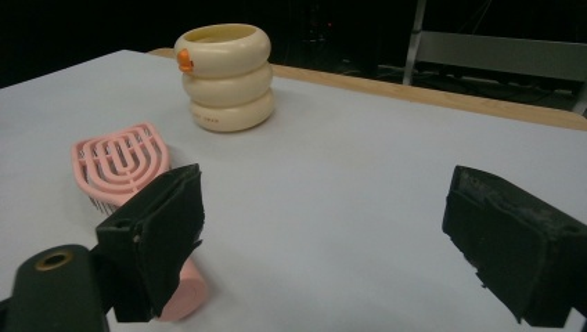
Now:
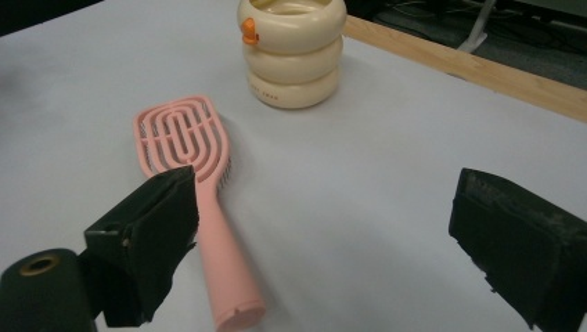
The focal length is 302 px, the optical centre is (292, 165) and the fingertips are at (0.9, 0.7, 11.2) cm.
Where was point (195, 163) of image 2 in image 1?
[135, 174]
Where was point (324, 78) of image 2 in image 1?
[259, 100]
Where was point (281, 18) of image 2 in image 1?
[213, 46]
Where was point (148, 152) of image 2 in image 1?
[86, 171]
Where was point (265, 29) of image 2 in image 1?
[198, 56]
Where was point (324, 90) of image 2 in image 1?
[261, 112]
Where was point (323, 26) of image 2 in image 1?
[250, 51]
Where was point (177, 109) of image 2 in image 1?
[119, 136]
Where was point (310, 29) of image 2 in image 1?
[239, 53]
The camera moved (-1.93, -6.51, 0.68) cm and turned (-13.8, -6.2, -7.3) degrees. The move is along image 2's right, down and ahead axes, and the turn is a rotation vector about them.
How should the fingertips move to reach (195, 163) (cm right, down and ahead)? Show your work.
Match in image 1: (135, 174)
Lens distortion: small
Corrected for the turn = (135, 174) rotated by (13.8, 6.2, 7.3) degrees = (175, 84)
Disparity in y = 84 - 163 = -79 px
Pixels from centre = 84 - 165 = -81 px
Depth = (focal length * move down - pixels from centre * move ahead) / disparity = (302 * (-6.51) - (-81) * 0.68) / (-79) = (-1966.02 - (-55.08)) / (-79) = -1910.94 / (-79) = 24.2 cm
Right of the camera = (x - centre x) * depth / focal length = (195 - 292) * 24.2 / 302 = -7.8 cm
Down from the camera = (y - centre y) * depth / focal length = (163 - 165) * 24.2 / 302 = -0.2 cm
From the fingertips = (right, down, depth) - fingertips = (-7.8, -0.2, 24.2) - (0.9, 0.7, 11.2) = (-8.7, -0.9, 13.0) cm
Would closing now pinch that exact spot? no
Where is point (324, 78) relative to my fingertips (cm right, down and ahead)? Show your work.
Match in image 1: (259, 100)
Lens distortion: small
Corrected for the turn = (259, 100) rotated by (13.8, 6.2, 7.3) degrees = (305, 17)
Disparity in y = 17 - 78 = -61 px
Pixels from centre = 17 - 165 = -148 px
Depth = (focal length * move down - pixels from centre * move ahead) / disparity = (302 * (-6.51) - (-148) * 0.68) / (-61) = (-1966.02 - (-100.64)) / (-61) = -1865.38 / (-61) = 30.6 cm
Right of the camera = (x - centre x) * depth / focal length = (324 - 292) * 30.6 / 302 = 3.2 cm
Down from the camera = (y - centre y) * depth / focal length = (78 - 165) * 30.6 / 302 = -8.8 cm
From the fingertips = (right, down, depth) - fingertips = (3.2, -8.8, 30.6) - (0.9, 0.7, 11.2) = (2.3, -9.5, 19.4) cm
Would closing now pinch that exact spot? no
